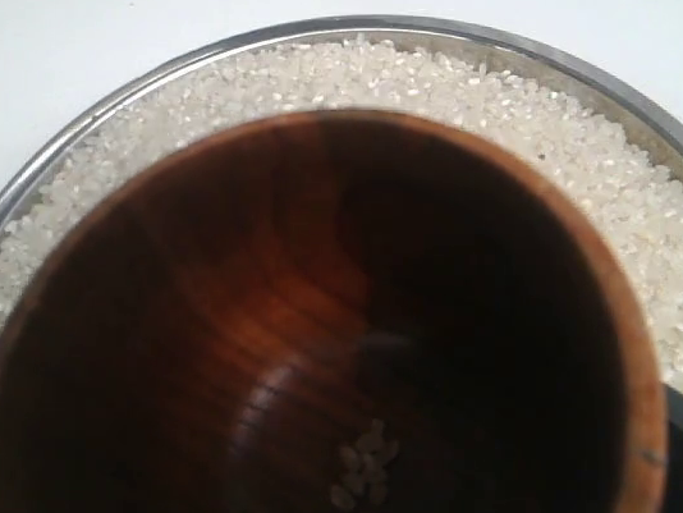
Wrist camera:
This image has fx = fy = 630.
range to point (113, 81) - 277 mm
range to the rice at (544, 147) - 187 mm
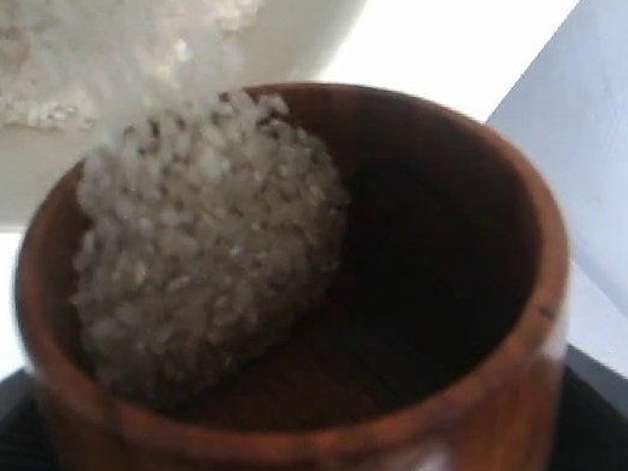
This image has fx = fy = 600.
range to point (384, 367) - 122 mm
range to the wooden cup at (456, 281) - 114 mm
